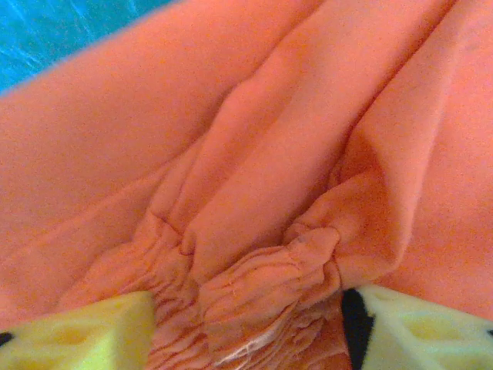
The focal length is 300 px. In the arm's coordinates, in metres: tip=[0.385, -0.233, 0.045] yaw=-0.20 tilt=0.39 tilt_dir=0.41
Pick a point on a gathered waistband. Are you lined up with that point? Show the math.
Gathered waistband: pixel (254, 282)
Where the gripper would land: (246, 297)
Error right in the picture ≈ 0.002 m
Error up in the picture ≈ 0.006 m
Picture right, in the arm's axes = (cos(yaw), sin(yaw)) = (cos(-0.20), sin(-0.20)) = (0.980, -0.199)
Picture up, in the arm's axes = (-sin(yaw), cos(yaw)) = (0.199, 0.980)
Move = error right × picture right + error up × picture up = 0.002 × (0.980, -0.199) + 0.006 × (0.199, 0.980) = (0.003, 0.005) m
New position = tip + move = (0.385, -0.233) + (0.003, 0.005) = (0.388, -0.228) m
Distance to move = √(0.003² + 0.005²) = 0.006 m
Lined up (within 0.02 m)? 0.006 < 0.02, so yes
